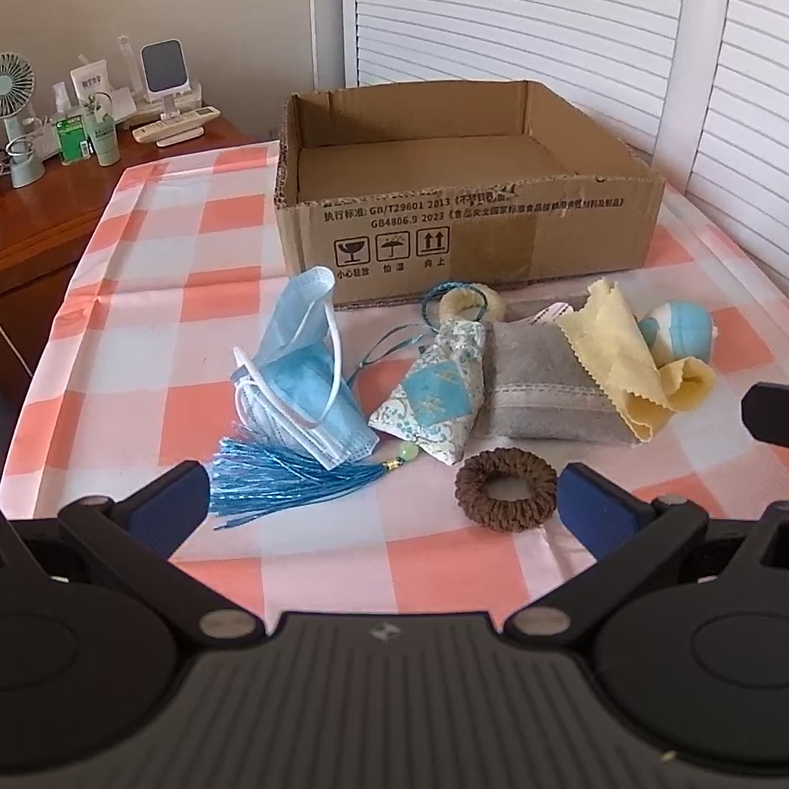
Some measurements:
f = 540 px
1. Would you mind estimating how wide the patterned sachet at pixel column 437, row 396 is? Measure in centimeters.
4.0 cm
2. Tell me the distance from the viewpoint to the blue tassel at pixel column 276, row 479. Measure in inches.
9.6 in
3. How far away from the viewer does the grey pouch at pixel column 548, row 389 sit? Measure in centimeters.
26.2 cm
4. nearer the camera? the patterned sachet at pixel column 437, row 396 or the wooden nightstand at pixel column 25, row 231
the patterned sachet
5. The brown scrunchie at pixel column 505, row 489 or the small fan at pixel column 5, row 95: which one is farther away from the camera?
the small fan
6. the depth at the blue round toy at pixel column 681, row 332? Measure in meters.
0.263 m
